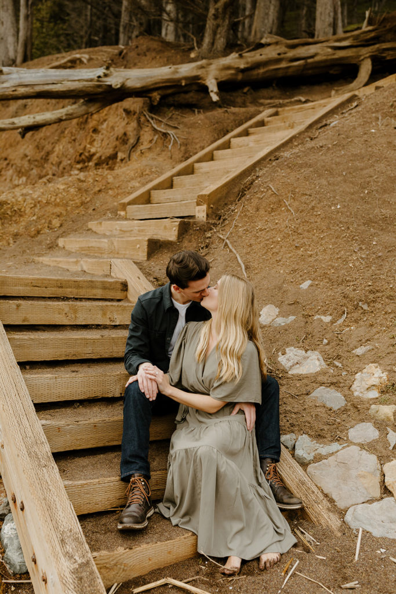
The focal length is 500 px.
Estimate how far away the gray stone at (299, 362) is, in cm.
365.2
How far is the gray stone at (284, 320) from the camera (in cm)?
402.0
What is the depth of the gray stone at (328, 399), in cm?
334.4
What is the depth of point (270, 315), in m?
4.141
